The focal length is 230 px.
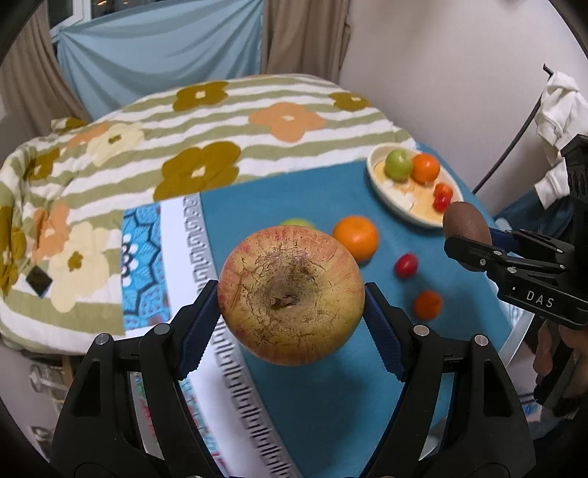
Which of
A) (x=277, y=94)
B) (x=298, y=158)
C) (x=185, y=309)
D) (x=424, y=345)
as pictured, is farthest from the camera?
(x=277, y=94)

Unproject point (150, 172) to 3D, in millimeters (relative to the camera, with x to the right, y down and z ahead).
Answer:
(-445, -164, 592)

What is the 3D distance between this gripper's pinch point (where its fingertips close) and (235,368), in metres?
0.137

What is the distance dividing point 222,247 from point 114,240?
40.7 centimetres

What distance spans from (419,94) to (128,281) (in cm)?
123.7

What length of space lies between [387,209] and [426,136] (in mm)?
859

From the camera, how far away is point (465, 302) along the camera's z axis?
24.8 cm

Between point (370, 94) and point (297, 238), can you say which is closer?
point (297, 238)

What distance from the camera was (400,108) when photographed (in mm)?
976

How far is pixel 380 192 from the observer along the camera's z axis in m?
0.320

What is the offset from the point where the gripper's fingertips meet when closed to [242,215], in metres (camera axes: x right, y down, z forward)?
(-0.068, -0.048, 0.172)

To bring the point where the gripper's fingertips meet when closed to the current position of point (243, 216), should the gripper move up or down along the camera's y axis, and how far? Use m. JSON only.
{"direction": "up", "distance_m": 0.046}

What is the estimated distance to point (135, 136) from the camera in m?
0.676

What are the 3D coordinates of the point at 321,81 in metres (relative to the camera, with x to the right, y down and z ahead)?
(0.171, -0.847, 1.130)

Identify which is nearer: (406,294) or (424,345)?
(424,345)

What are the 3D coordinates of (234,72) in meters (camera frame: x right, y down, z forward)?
(-0.386, -1.012, 1.223)

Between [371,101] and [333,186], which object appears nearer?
[333,186]

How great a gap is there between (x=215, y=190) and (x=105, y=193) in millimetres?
523

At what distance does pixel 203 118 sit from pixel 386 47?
100.8cm

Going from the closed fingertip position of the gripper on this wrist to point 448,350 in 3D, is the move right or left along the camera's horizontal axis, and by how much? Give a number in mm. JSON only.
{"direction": "right", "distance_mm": 59}

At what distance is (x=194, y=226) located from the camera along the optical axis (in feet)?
0.925

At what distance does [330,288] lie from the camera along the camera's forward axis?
89mm

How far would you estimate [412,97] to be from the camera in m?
0.877

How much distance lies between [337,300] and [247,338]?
4.1cm

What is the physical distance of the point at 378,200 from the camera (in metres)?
0.344

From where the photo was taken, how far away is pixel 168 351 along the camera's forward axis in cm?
6.2

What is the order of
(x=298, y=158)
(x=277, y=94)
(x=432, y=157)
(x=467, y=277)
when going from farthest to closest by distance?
(x=277, y=94) → (x=298, y=158) → (x=432, y=157) → (x=467, y=277)
